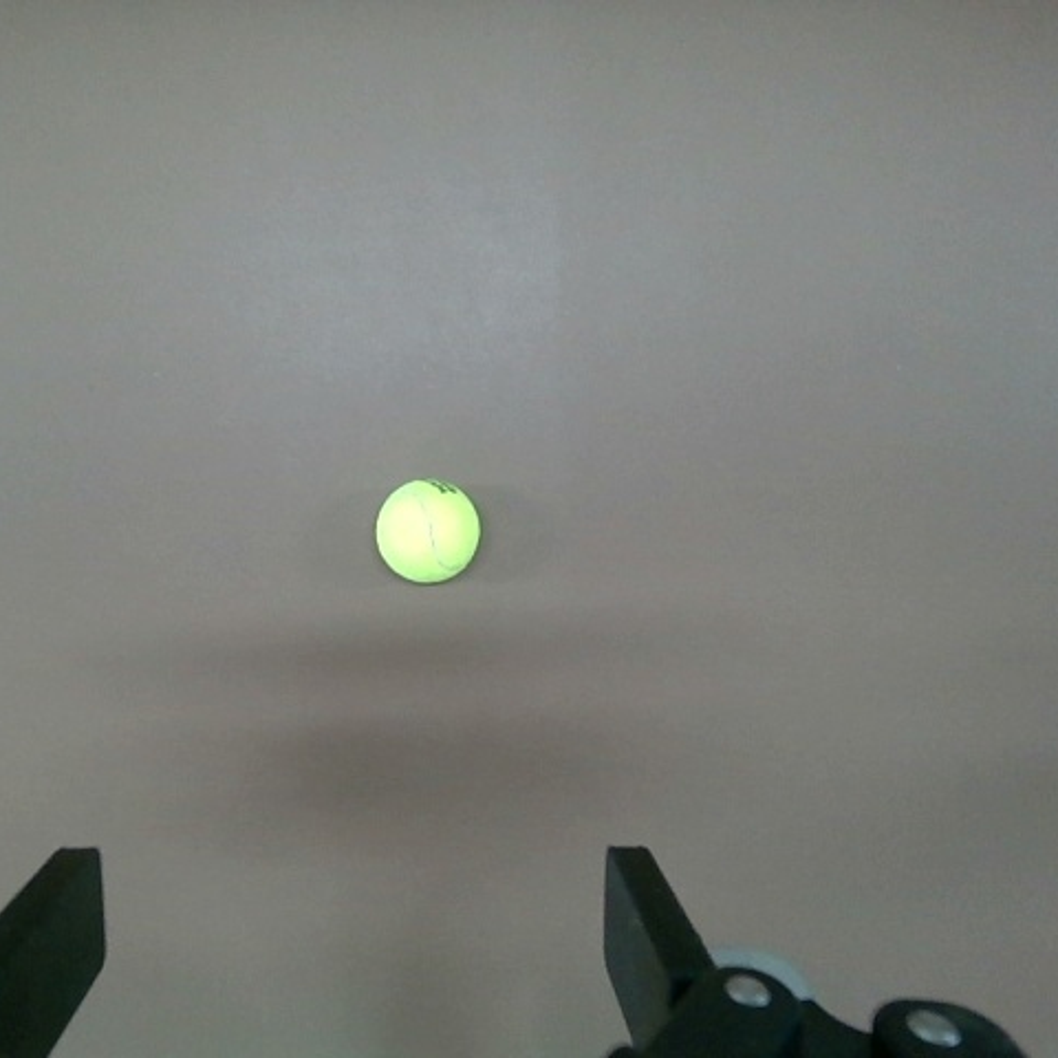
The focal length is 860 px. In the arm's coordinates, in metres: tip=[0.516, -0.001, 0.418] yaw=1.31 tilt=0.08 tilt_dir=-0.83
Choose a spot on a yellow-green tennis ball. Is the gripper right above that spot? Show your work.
Yellow-green tennis ball: at (430, 527)
Going straight down, the gripper lands at: (420, 546)
Offset right in the picture ≈ 0.007 m
Offset up in the picture ≈ 0.011 m
Picture right, in the arm's axes = (cos(yaw), sin(yaw)) = (cos(1.31), sin(1.31)) = (0.258, 0.966)
Picture up, in the arm's axes = (-sin(yaw), cos(yaw)) = (-0.966, 0.258)
Move = offset right · picture right + offset up · picture up = 0.007 · (0.258, 0.966) + 0.011 · (-0.966, 0.258) = (-0.009, 0.010) m
New position = tip + move = (0.516, -0.001) + (-0.009, 0.010) = (0.507, 0.009) m
Length of the move = √((-0.009)² + 0.010²) = 0.013 m
Lined up (within 0.02 m)? 0.013 < 0.02, so yes
